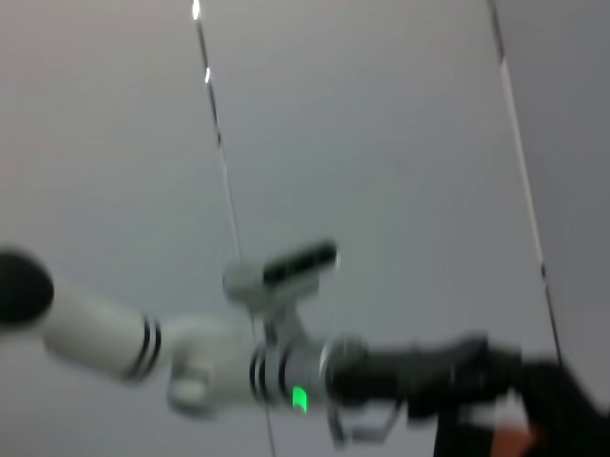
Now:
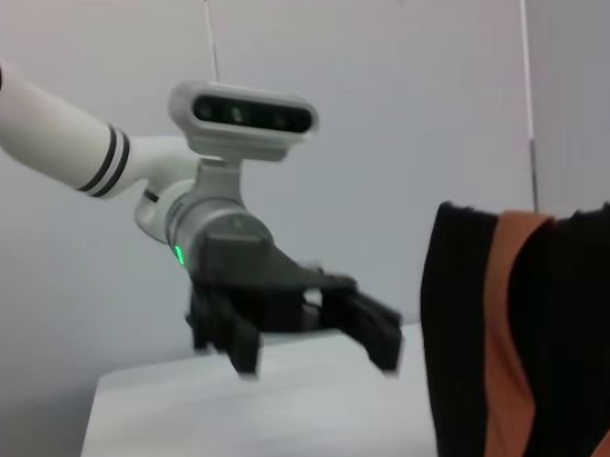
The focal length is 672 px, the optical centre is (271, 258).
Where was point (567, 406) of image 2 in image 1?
out of view
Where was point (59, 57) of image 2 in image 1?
[90, 249]
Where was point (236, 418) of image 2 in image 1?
out of view
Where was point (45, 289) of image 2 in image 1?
out of view
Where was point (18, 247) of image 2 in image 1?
[50, 430]
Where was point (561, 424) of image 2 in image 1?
out of view
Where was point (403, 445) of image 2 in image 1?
out of view
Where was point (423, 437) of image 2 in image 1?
out of view
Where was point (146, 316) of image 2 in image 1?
out of view
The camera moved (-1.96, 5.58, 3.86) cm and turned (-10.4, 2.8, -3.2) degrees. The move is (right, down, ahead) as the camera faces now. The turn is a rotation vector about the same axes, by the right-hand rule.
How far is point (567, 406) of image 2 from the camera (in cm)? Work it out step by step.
In image 1: out of view, so can't triangulate
Depth by eye ≈ 23.1 cm
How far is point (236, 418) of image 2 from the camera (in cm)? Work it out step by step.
In image 1: out of view, so can't triangulate
Depth by eye ≈ 63.2 cm
